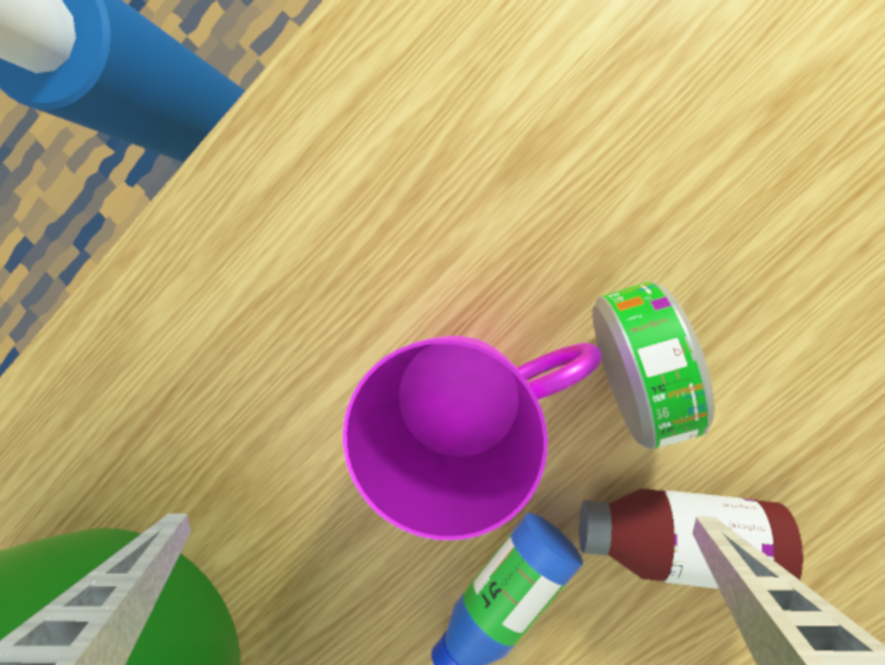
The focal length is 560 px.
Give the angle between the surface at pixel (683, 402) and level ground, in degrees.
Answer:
18°
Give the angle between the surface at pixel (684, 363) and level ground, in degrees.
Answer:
8°
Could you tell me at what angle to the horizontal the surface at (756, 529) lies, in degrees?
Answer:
43°
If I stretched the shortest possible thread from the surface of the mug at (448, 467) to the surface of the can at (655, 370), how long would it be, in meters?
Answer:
0.006 m
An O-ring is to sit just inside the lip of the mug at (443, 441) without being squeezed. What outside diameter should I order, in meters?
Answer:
0.092 m
